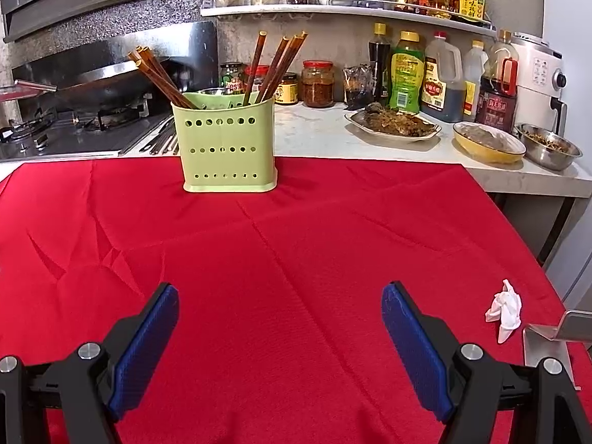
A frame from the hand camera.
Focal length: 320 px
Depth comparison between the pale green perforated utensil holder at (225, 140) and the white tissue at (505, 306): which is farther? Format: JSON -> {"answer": "pale green perforated utensil holder"}
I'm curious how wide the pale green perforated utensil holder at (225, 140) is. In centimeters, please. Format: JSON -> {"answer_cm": 13.3}
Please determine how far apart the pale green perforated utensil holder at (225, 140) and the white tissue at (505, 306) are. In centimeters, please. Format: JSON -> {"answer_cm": 39.2}
